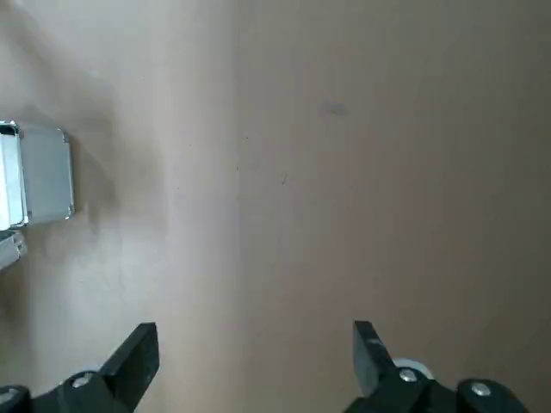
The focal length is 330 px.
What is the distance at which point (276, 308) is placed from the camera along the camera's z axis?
0.62 metres

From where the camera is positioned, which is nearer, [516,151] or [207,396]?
[516,151]

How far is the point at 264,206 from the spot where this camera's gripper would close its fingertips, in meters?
0.45

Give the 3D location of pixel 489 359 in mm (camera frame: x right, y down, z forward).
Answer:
(392, 279, 608)

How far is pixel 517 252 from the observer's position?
1.919 feet

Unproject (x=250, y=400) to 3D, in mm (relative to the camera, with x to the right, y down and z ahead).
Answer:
(-52, 375, 644)

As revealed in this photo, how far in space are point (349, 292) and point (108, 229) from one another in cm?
46.3

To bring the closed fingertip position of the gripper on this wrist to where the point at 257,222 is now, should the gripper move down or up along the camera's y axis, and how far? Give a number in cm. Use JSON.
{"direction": "up", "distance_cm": 2.9}

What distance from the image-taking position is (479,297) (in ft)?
1.96

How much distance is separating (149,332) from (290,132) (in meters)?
0.49

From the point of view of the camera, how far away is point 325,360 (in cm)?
62.7

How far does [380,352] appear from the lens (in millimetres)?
112

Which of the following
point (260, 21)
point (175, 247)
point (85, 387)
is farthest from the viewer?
point (175, 247)

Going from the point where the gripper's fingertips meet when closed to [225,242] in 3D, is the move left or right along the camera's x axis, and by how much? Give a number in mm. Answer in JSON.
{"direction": "left", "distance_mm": 84}

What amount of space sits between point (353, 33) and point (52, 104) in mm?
549

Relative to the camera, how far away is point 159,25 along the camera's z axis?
57.1 cm

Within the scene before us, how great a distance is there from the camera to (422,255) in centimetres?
59.5

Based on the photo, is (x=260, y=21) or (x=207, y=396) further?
(x=207, y=396)

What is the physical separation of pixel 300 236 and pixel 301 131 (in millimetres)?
186

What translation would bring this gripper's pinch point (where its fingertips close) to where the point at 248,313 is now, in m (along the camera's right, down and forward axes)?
(-0.044, 0.144, 0.469)

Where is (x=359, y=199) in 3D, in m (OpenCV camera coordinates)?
(0.146, -0.016, 0.589)

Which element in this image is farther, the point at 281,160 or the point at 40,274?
the point at 40,274

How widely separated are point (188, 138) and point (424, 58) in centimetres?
42.4

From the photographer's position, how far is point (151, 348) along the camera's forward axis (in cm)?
13.5

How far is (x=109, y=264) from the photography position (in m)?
0.63

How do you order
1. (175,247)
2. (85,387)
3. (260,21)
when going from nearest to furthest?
1. (85,387)
2. (260,21)
3. (175,247)

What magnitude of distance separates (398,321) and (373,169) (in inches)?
11.18
